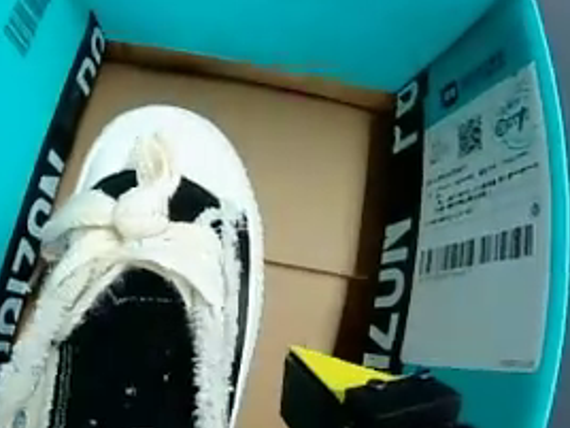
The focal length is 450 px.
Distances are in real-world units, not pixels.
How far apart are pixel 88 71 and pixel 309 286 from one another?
0.559ft

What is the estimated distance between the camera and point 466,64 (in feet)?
0.631

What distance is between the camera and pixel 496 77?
6.71 inches

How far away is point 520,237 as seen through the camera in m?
0.145

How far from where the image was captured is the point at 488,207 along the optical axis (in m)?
0.165

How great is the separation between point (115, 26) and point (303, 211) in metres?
0.150

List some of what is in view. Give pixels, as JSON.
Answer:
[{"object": "white shoe", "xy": [137, 335]}]

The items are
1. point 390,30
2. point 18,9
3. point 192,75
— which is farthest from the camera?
point 192,75

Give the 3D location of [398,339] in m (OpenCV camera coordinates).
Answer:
(0.054, 0.056, 0.196)

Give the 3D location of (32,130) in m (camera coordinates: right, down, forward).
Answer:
(-0.109, -0.037, 0.173)

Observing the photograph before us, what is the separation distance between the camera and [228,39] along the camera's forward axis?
0.765 feet

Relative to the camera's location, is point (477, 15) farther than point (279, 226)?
No

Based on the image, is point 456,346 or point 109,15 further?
point 109,15

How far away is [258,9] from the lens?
0.205 metres

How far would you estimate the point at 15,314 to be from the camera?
183 mm

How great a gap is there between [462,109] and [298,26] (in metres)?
0.091

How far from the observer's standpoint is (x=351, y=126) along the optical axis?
0.927ft

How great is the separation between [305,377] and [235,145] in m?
0.187
